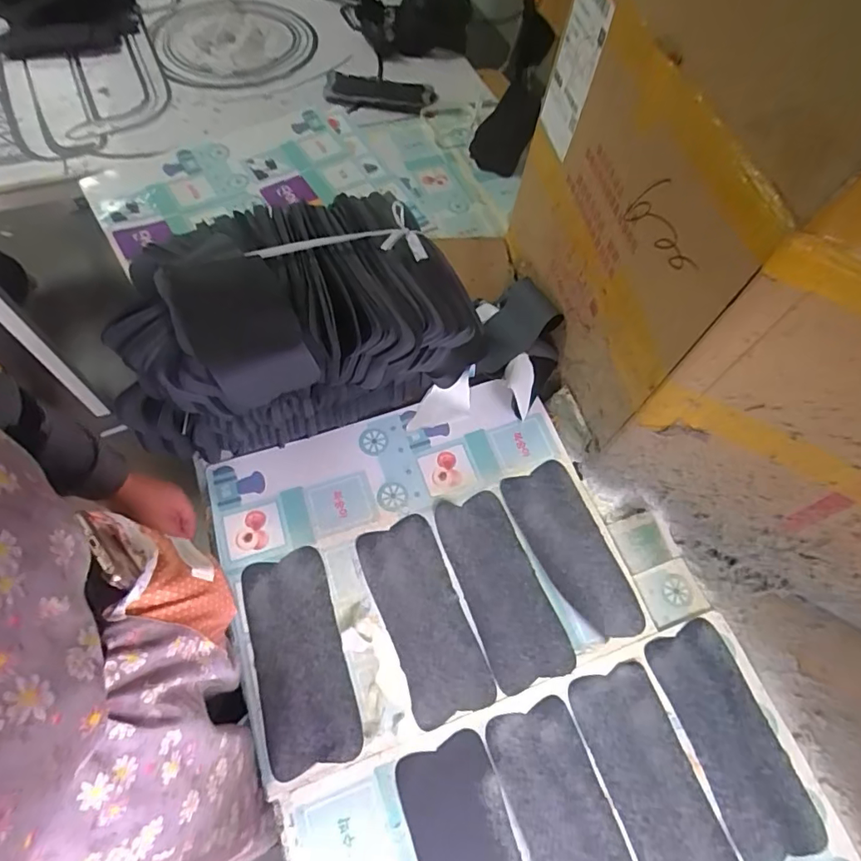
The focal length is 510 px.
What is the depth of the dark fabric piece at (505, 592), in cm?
63.3
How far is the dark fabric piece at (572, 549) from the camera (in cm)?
66.4
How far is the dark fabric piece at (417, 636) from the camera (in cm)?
62.0
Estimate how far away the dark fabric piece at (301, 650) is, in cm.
59.4
